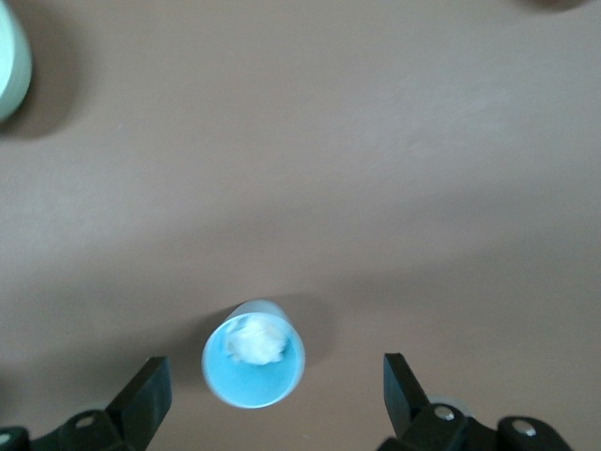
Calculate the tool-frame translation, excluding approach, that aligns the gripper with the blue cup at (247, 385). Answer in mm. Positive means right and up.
[-36, -97]

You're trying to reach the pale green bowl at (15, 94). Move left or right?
left

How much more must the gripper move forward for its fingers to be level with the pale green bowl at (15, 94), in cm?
17.9

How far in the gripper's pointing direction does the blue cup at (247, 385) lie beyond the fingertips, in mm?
144

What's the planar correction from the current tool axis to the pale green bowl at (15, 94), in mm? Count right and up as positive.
[-244, 159]

